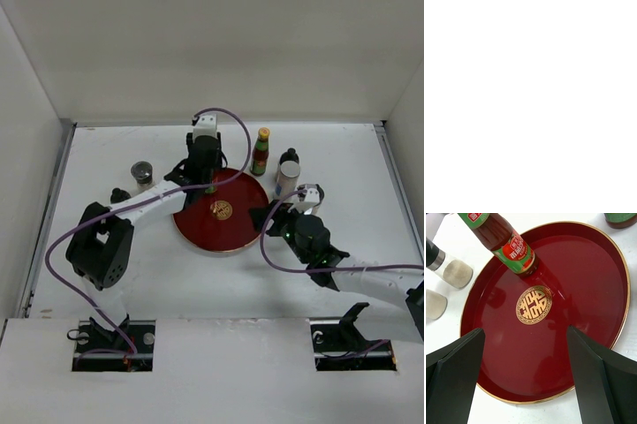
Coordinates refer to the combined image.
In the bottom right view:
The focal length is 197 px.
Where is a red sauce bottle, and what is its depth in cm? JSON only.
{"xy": [500, 236], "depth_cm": 28.3}
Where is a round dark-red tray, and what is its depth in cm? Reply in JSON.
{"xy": [570, 309], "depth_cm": 28.7}
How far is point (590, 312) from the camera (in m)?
0.27
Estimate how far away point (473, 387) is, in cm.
12.0
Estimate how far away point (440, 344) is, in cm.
43.1
